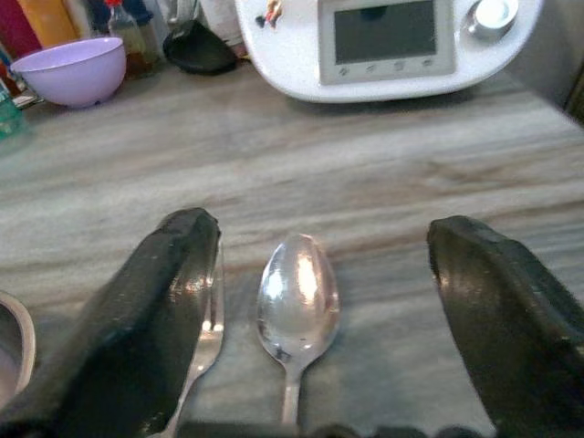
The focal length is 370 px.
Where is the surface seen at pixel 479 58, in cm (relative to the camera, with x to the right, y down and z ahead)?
(16.4, -13.4, 31.5)

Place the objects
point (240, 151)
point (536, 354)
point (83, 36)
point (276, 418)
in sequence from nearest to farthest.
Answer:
point (536, 354)
point (276, 418)
point (240, 151)
point (83, 36)

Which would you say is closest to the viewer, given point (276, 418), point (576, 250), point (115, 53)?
point (276, 418)

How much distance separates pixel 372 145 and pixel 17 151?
0.38m

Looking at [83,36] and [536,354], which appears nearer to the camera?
[536,354]

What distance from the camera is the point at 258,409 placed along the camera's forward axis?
14.9 centimetres

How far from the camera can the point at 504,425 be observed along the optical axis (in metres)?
0.07

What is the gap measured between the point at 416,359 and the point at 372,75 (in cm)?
25.8

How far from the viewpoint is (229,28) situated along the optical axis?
0.53 meters

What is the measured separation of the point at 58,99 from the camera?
466mm

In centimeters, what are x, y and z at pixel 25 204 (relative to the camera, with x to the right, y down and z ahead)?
(-22.2, -0.8, 31.0)

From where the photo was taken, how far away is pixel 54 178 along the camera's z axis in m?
0.34

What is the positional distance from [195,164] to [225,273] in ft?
0.47

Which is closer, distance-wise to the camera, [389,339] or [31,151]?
[389,339]

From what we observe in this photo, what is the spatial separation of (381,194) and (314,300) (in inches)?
4.27

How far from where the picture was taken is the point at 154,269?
2.60 inches

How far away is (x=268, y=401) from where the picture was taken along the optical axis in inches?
5.95

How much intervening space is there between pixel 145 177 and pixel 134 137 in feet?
0.32

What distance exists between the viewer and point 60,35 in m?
0.54

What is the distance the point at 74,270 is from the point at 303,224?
14.7 centimetres

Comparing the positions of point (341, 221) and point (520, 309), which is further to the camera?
point (341, 221)

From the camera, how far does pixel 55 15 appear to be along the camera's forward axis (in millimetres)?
521

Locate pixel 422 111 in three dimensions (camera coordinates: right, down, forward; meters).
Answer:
(0.122, -0.094, 0.338)
